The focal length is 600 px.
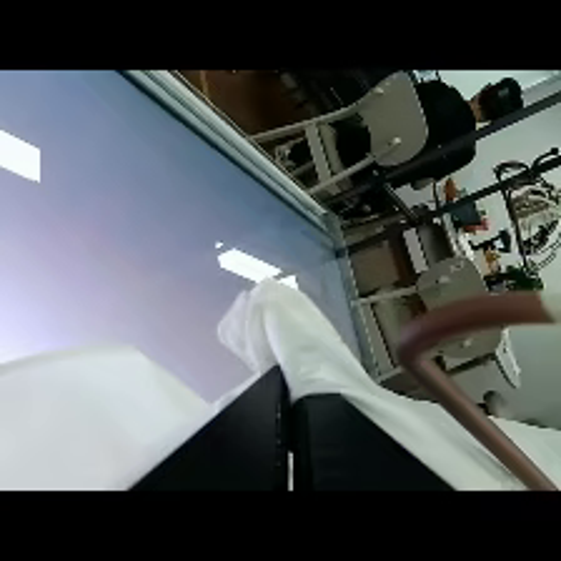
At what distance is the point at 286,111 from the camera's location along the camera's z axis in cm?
279.1
